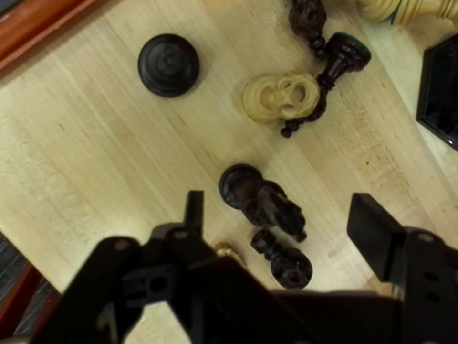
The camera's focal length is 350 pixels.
How wide should I open the fingers to get around the dark pawn located at (168, 65)?
[A] 10.9 centimetres
[B] 3.6 centimetres
[C] 6.3 centimetres
[D] 2.0 centimetres
=> B
Please tell me the depth of the knight located at (268, 203) as seen from the camera.
[A] 15.5 centimetres
[B] 9.4 centimetres
[C] 5.8 centimetres
[D] 3.5 centimetres
=> A
